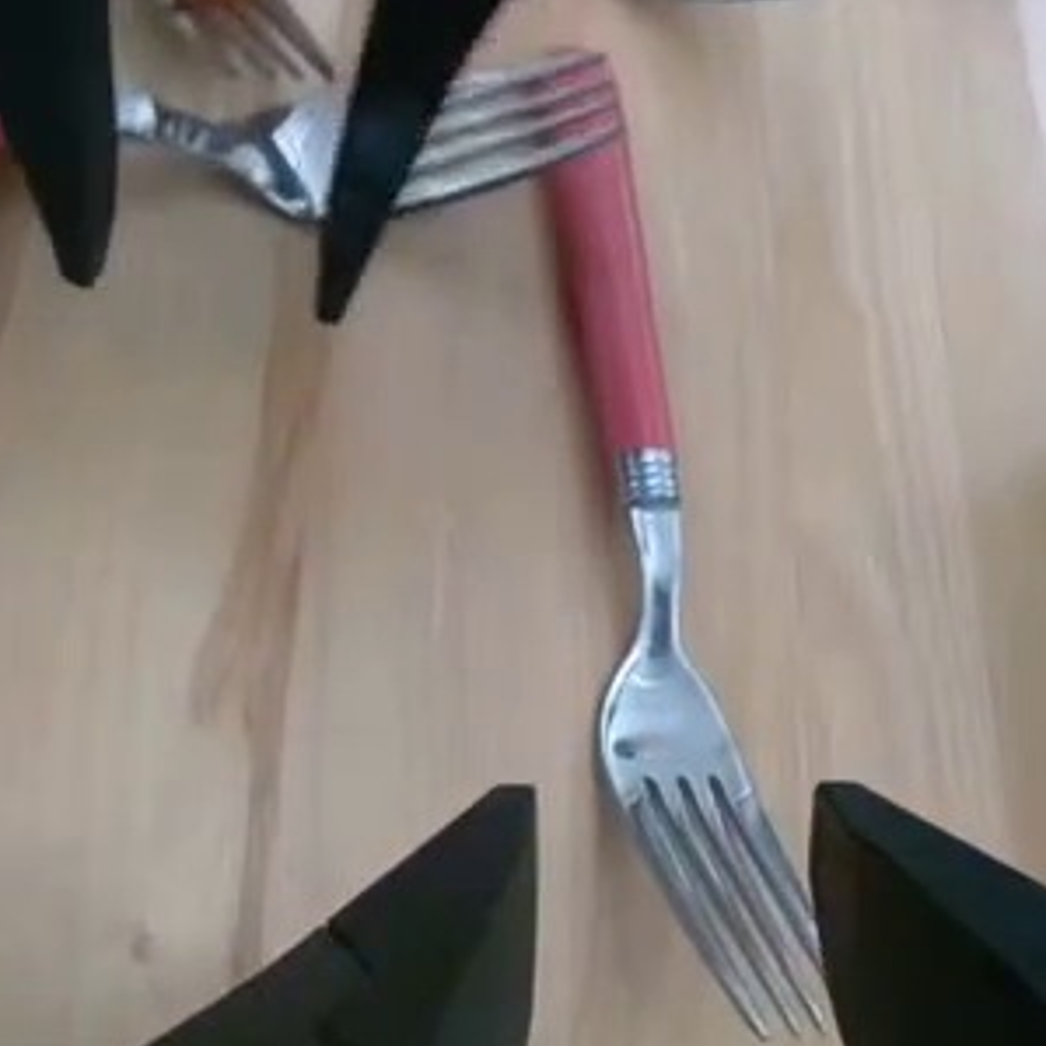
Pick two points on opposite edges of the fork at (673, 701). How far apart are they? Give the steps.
Real size ~ 15.8 cm
Edge pixels: (546, 177), (753, 1031)
Size in pixels = sqrt((753 - 546)**2 + (1031 - 177)**2) = 879 px
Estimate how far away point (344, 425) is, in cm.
18.1
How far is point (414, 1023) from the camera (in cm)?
6.2
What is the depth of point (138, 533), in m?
0.161
